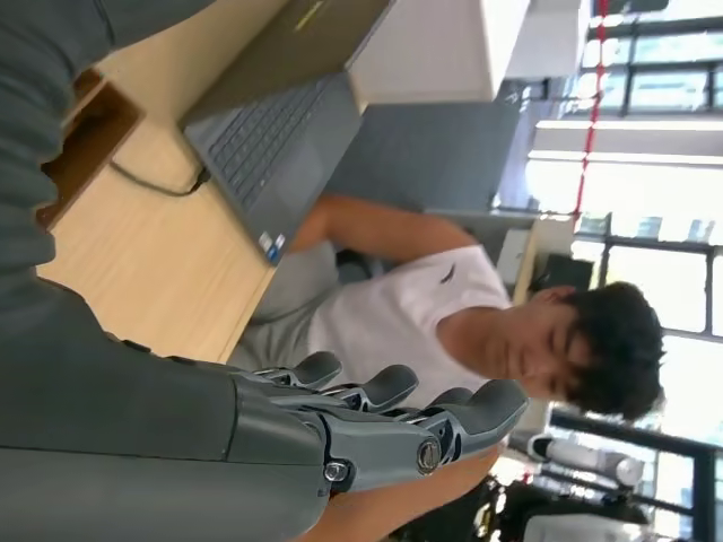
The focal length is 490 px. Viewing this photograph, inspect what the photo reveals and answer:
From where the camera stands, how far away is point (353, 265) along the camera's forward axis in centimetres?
109.9

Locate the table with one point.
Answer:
(149,272)

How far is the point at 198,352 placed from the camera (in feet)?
1.900

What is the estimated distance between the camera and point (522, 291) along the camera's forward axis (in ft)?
7.790

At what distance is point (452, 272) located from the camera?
84.5 cm

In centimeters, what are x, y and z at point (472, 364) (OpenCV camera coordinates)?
(18.1, 15.1, 78.1)

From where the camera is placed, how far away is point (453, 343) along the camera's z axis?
2.623 ft

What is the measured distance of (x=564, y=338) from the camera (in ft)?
2.158

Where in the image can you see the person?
(432, 328)

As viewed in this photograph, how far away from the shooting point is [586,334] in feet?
2.089

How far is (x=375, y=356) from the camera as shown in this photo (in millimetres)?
859

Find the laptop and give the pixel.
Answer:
(275,136)
